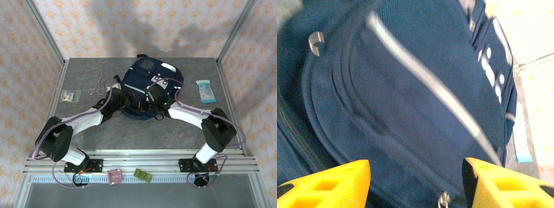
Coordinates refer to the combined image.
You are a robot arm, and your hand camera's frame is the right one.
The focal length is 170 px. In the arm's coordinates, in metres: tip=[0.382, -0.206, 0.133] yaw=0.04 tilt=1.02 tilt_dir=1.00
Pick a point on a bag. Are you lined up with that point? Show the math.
Bag: pixel (407, 86)
Spot straight below the gripper: (372, 166)
Gap right in the picture ≈ 0.011 m
Gap up in the picture ≈ 0.060 m
Picture right, in the arm's axes = (cos(yaw), sin(yaw)) = (cos(0.04), sin(0.04)) = (0.999, 0.040)
Picture up, in the arm's axes = (-sin(yaw), cos(yaw)) = (-0.040, 0.999)
Move = gap right * picture right + gap up * picture up = 0.011 * (0.999, 0.040) + 0.060 * (-0.040, 0.999) = (0.009, 0.060) m
Goal = tip + move = (0.382, -0.206) + (0.009, 0.060) = (0.391, -0.146) m
Distance to move = sqrt(0.009^2 + 0.060^2) = 0.061 m
Lined up (within 0.02 m)? 0.061 >= 0.02, so no
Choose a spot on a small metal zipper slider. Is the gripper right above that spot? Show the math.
Small metal zipper slider: pixel (443, 200)
Spot straight below the gripper: (372, 166)
Gap right in the picture ≈ 0.062 m
Gap up in the picture ≈ -0.029 m
Picture right, in the arm's axes = (cos(yaw), sin(yaw)) = (cos(0.04), sin(0.04)) = (0.999, 0.040)
Picture up, in the arm's axes = (-sin(yaw), cos(yaw)) = (-0.040, 0.999)
Move = gap right * picture right + gap up * picture up = 0.062 * (0.999, 0.040) + (-0.029) * (-0.040, 0.999) = (0.063, -0.026) m
Goal = tip + move = (0.382, -0.206) + (0.063, -0.026) = (0.445, -0.232) m
Distance to move = sqrt(0.063^2 + (-0.026)^2) = 0.068 m
Lined up (within 0.02 m)? 0.068 >= 0.02, so no
